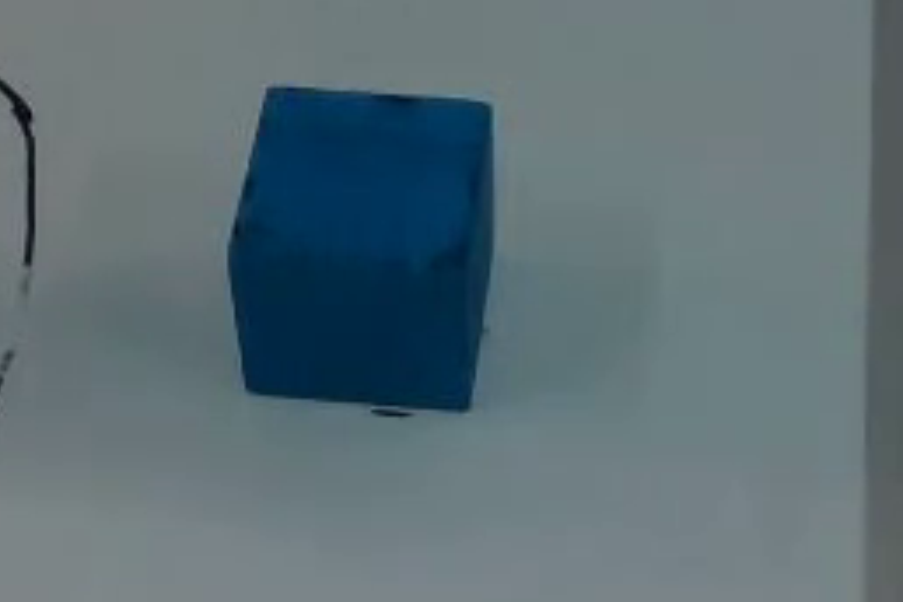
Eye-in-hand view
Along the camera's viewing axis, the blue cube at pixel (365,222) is 43.2 cm out.
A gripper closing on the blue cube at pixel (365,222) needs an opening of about 5.2 cm.
